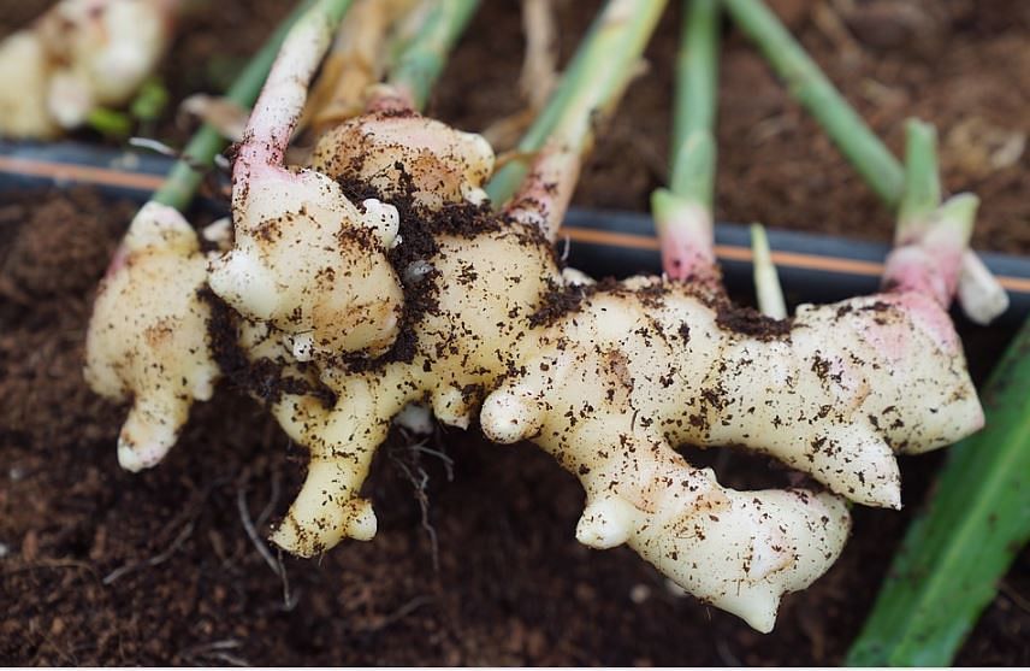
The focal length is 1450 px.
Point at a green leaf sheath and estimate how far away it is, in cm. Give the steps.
Pixel: (918, 180)
Edges: (913, 235), (924, 123)
Size in pixels = sqrt((924 - 913)^2 + (235 - 123)^2) = 113 px
Actual size: about 2.9 cm
Depth = focal length * actual size / size in pixels = 1450 * 2.9 / 113 = 37.2 cm
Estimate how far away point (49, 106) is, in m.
0.433
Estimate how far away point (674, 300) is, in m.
0.325
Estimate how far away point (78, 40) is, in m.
0.428
